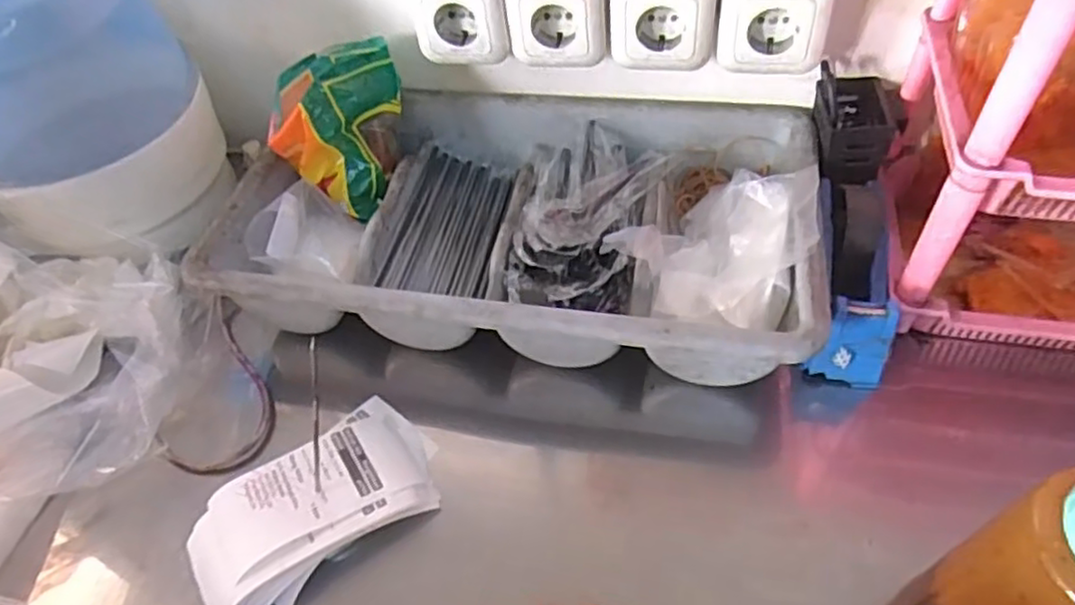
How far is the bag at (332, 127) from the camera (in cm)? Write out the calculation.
Edges: (362, 39), (362, 221)
Physical size ≈ 16.8 cm
Size in pixels = 221 - 39 = 182 px
Focal length ≈ 700 px
Depth = focal length * physical size / size in pixels = 700 * 16.8 / 182 = 64.6 cm
